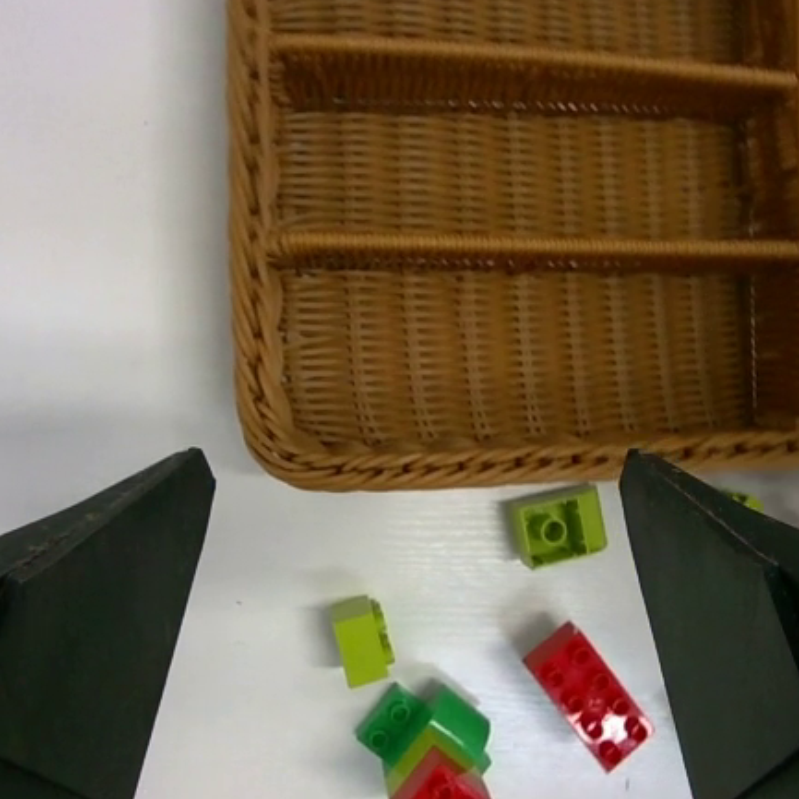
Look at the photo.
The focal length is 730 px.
Locate the yellow-green brick seen at (358, 622) first; is the brown wicker tray seen at (532, 161) on its left or right side in the image?
(A) right
(B) left

(A) right

Moving forward 600 millimetres, would the gripper's fingertips go farther than the brown wicker tray seen at (532, 161)?
(A) No
(B) Yes

(B) Yes

Would the gripper's fingertips be past the yellow-green brick seen at (358, 622) after a 20 millimetres push forward?
(A) Yes
(B) No

(B) No

Please state whether the yellow-green brick seen at (358, 622) is down or up from the brown wicker tray seen at (532, 161) in the image frame.
(A) up
(B) down

(B) down

